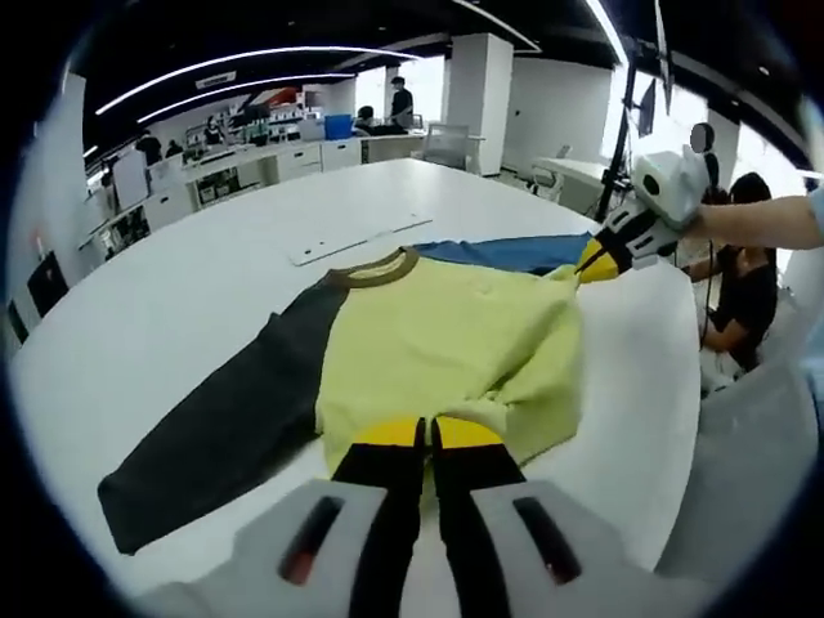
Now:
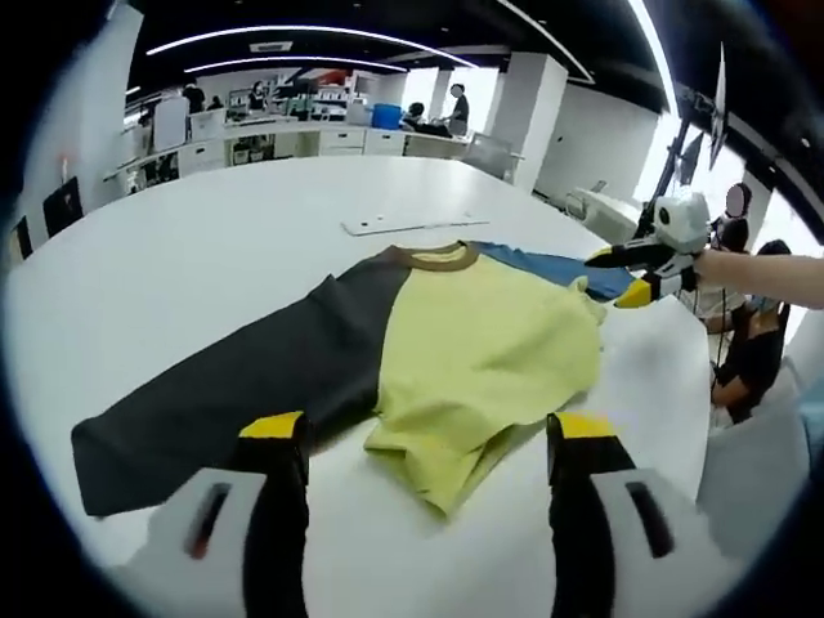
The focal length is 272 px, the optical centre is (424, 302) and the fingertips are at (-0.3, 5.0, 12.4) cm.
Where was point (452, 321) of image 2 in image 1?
[388, 335]
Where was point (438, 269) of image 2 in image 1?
[375, 284]
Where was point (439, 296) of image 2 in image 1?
[377, 310]
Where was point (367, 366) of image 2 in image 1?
[308, 392]
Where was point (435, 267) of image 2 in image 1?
[372, 282]
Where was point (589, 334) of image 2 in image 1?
[546, 318]
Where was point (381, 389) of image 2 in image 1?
[319, 412]
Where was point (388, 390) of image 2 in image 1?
[325, 412]
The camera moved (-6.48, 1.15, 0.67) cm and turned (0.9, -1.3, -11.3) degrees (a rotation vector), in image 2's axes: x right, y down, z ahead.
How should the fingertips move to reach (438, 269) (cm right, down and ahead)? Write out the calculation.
Match in image 1: (375, 284)
Lens distortion: small
With the camera's turn undone = (375, 284) rotated by (-0.9, 1.3, 11.3) degrees = (385, 280)
Disparity in x = 385 - 438 = -53 px
Pixels from centre = 385 - 424 = -39 px
Depth = (focal length · move right - pixels from centre · move ahead) / disparity = (272 · (-6.48) - (-39) · 0.67) / (-53) = (-1762.56 - (-26.13)) / (-53) = -1736.43 / (-53) = 32.8 cm
Right of the camera = (x - centre x) · depth / focal length = (438 - 424) · 32.8 / 272 = 1.7 cm
Down from the camera = (y - centre y) · depth / focal length = (269 - 302) · 32.8 / 272 = -4.0 cm
From the fingertips = (right, down, depth) - fingertips = (1.7, -4.0, 32.8) - (-0.3, 5.0, 12.4) = (2.0, -9.0, 20.4) cm
Between the fingers? no
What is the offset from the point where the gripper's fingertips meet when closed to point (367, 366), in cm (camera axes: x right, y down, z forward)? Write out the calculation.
Match in image 1: (308, 392)
Lens distortion: too large to triangulate
Estimated depth ≈ 20.2 cm
Right of the camera ≈ -4.4 cm
Down from the camera ≈ 4.9 cm
From the fingertips = (right, down, depth) - fingertips = (-4.4, 4.9, 20.2) - (-0.3, 5.0, 12.4) = (-4.1, -0.1, 7.8) cm
Between the fingers? no
